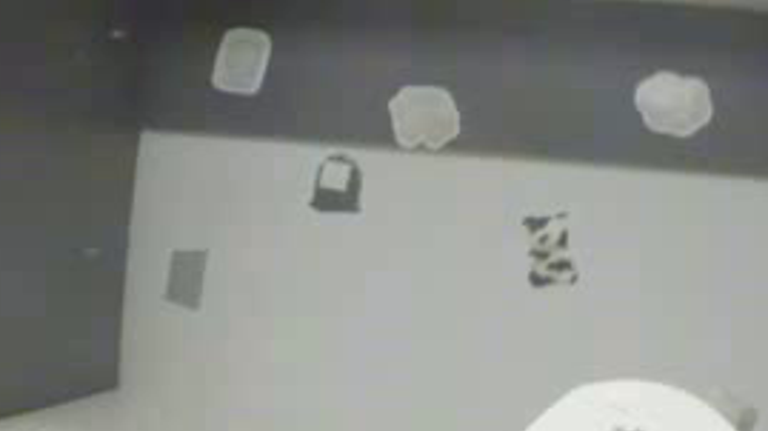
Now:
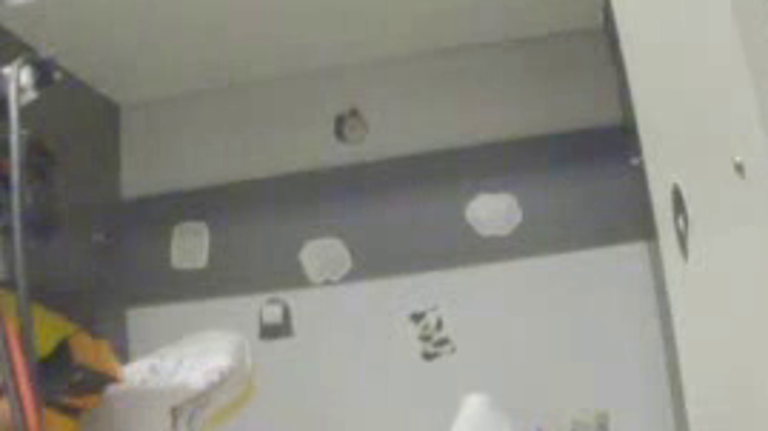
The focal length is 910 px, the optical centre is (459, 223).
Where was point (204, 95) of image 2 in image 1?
out of view
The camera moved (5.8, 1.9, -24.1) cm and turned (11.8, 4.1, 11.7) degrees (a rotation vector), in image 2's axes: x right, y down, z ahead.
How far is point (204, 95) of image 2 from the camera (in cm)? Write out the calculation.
Match in image 1: out of view, so can't triangulate
Depth ≈ 89.7 cm
